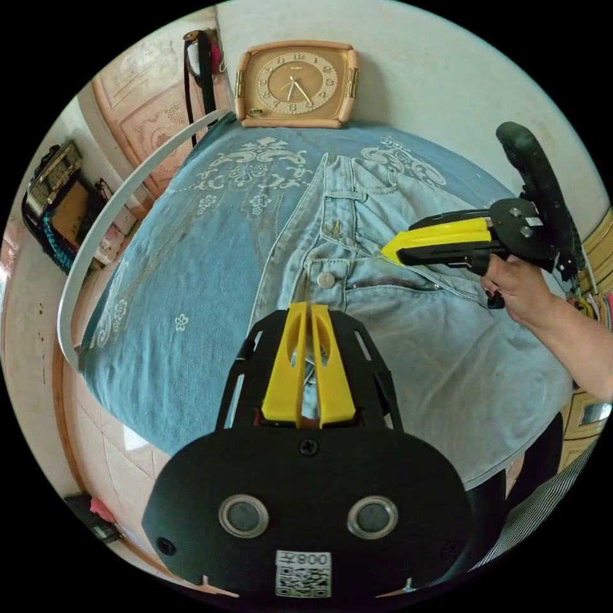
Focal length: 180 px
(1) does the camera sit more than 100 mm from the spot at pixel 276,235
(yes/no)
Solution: yes
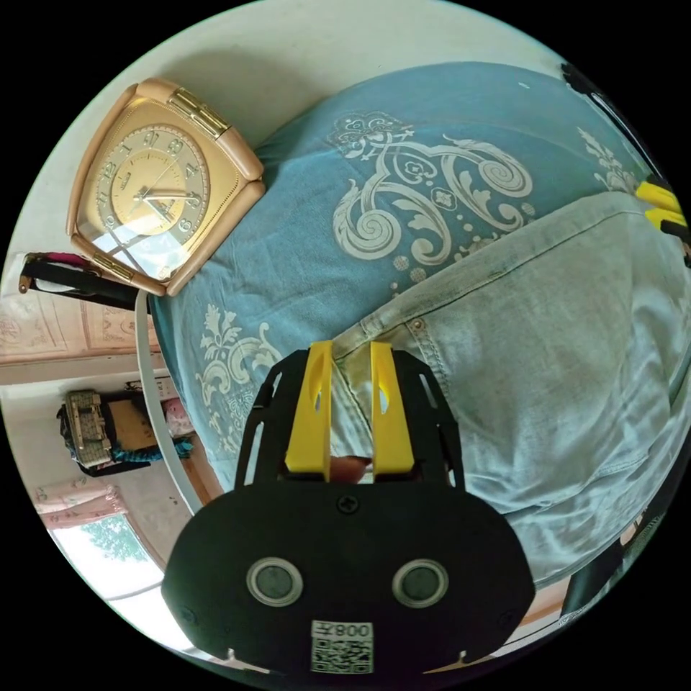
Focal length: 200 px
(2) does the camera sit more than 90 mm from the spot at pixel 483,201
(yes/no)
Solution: yes
